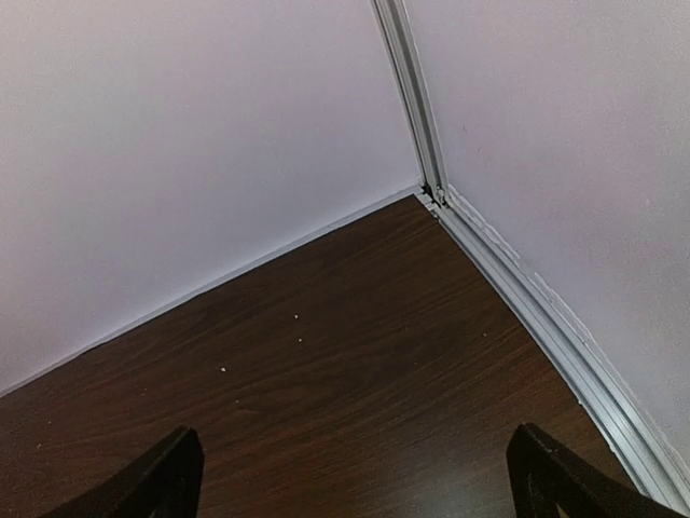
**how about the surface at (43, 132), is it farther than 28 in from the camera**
No

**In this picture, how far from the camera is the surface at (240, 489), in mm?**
300 mm

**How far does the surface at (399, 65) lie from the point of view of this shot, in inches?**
17.8 in

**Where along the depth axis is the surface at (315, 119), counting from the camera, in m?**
0.476 m

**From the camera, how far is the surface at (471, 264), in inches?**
16.3 in

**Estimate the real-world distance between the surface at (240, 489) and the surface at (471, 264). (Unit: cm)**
35.2 cm

